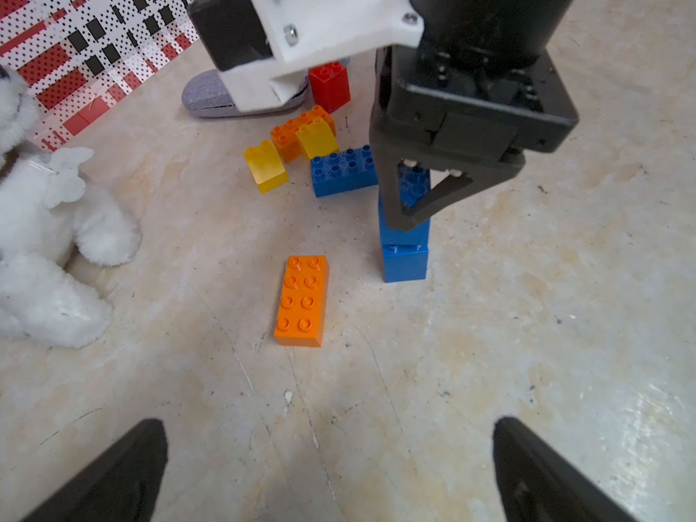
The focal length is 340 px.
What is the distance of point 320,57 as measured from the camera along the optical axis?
13.4 centimetres

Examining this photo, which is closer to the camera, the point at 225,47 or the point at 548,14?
the point at 548,14

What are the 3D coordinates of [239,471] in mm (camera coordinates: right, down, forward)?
(-71, 127, 223)

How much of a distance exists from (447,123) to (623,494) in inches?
8.39

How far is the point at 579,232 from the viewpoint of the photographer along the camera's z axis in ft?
0.910

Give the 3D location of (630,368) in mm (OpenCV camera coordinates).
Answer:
(175, 62, 229)

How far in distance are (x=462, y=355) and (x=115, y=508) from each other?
0.691ft

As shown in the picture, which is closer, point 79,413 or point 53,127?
point 79,413

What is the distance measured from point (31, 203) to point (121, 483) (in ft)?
0.832

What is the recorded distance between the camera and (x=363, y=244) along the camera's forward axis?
0.295 metres

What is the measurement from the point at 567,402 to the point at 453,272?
102 mm

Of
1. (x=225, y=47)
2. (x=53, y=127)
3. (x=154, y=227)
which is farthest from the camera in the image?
(x=53, y=127)

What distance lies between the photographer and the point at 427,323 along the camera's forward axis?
256mm

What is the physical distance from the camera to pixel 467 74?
12.3cm

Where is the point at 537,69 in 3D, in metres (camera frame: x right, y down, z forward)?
(0.072, -0.069, 0.132)

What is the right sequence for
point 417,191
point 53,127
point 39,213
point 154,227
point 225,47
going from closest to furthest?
point 225,47 < point 417,191 < point 39,213 < point 154,227 < point 53,127

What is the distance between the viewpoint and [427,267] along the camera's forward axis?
27.7 cm

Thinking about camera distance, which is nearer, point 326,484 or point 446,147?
point 446,147

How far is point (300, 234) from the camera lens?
0.307 metres

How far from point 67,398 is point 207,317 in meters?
0.120

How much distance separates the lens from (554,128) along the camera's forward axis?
120mm

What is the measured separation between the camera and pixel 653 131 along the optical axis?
31.8 cm

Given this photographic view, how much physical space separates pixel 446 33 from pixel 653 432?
235mm
